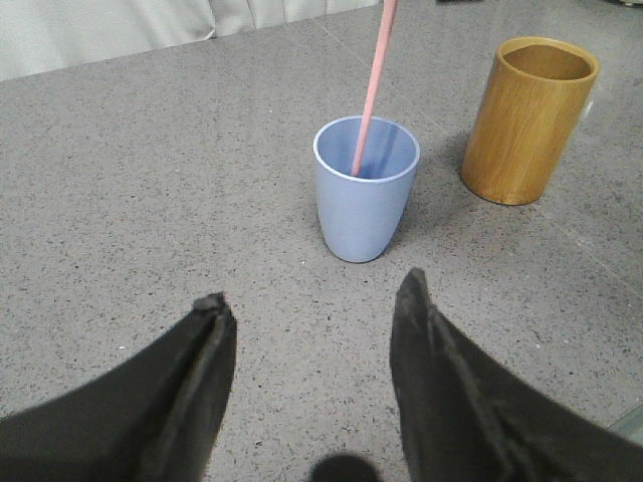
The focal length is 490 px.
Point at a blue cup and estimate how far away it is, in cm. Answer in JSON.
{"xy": [360, 210], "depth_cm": 35.7}
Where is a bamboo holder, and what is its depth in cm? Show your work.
Pixel: (500, 175)
Edge pixels: (482, 101), (567, 138)
Size in pixels = sqrt((567 - 482)^2 + (138 - 101)^2) = 93 px
Physical size ≈ 7.8 cm
Distance from the camera = focal length * physical size / size in pixels = 490 * 7.8 / 93 = 41.1 cm
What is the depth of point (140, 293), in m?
0.39
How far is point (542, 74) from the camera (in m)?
0.46
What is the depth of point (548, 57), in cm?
44.4
